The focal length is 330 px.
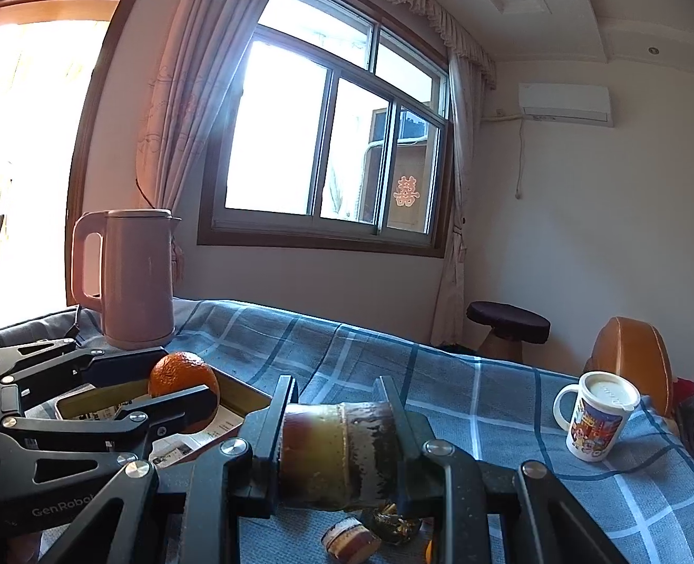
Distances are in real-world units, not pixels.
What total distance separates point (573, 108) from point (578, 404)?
2477mm

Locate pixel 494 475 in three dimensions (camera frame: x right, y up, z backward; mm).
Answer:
(39, -49, -67)

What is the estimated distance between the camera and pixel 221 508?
0.051m

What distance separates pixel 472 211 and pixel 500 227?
290 mm

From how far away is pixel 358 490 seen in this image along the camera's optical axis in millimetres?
70

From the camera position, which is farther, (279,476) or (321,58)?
(321,58)

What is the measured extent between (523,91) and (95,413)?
9.738ft

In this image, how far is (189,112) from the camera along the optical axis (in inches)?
36.78

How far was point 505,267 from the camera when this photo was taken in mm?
2366

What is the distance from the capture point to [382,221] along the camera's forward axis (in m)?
2.001

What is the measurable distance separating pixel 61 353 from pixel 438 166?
2.492 m

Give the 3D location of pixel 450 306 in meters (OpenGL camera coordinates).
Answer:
(0.810, -0.184, -2.431)

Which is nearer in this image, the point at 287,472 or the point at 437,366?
the point at 287,472

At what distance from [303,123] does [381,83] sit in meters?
0.622

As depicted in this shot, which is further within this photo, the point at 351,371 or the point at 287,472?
the point at 351,371

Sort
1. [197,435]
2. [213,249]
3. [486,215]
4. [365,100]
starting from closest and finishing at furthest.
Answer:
[197,435], [213,249], [365,100], [486,215]

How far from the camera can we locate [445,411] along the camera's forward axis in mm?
402

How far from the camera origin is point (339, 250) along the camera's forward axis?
1731 mm

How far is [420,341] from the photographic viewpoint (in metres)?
2.494

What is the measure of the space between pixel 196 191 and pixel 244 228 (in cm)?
28.3

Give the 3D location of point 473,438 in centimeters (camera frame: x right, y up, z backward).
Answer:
(16.0, -19.2, -34.8)

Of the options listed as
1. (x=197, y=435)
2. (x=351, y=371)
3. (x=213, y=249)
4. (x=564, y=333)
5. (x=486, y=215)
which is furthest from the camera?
(x=486, y=215)

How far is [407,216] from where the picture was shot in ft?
7.502
